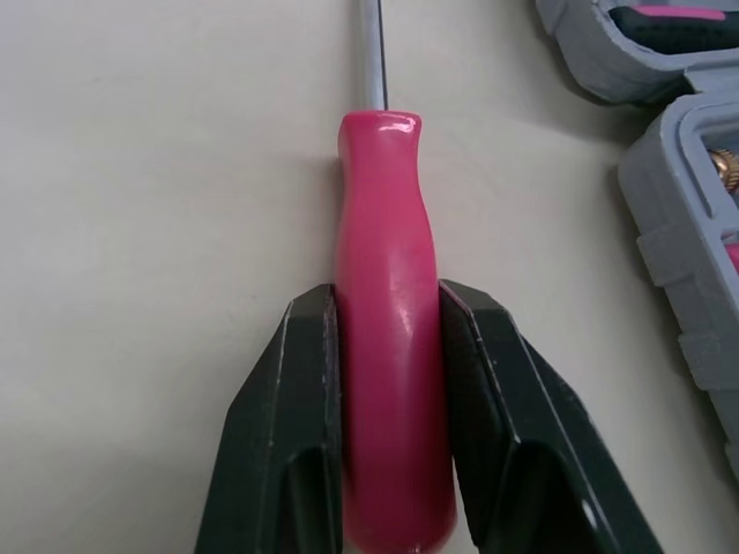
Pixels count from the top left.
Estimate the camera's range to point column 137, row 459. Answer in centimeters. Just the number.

8.6

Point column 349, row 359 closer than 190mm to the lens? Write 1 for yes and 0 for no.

1

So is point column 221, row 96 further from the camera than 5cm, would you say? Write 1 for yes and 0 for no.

1

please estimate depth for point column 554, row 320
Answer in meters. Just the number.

0.101

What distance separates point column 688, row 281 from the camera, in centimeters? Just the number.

9.7

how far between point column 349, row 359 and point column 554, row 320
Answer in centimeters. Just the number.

5.0

